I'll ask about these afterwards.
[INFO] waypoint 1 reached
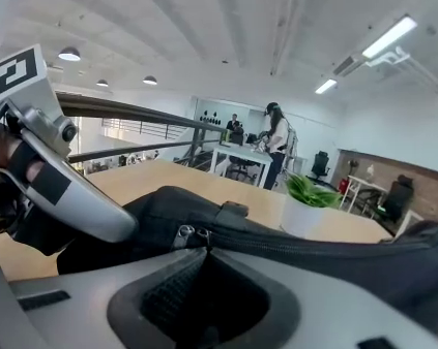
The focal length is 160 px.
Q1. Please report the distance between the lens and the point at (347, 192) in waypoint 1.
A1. That's 309 centimeters.

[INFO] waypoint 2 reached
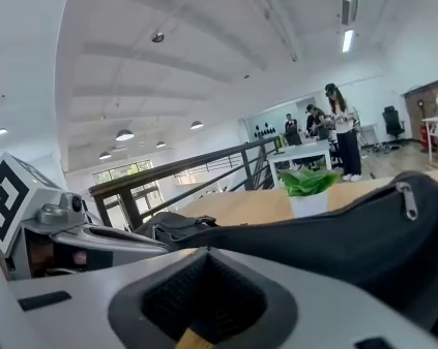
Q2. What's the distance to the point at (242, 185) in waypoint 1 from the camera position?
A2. Depth: 70 centimeters.

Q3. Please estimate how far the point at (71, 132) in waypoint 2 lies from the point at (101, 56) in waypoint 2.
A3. Approximately 356 centimeters.

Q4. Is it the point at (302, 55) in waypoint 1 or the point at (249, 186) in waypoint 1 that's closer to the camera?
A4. Closer: the point at (249, 186) in waypoint 1

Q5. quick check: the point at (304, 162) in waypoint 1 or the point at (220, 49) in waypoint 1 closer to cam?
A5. The closer one is the point at (220, 49) in waypoint 1.

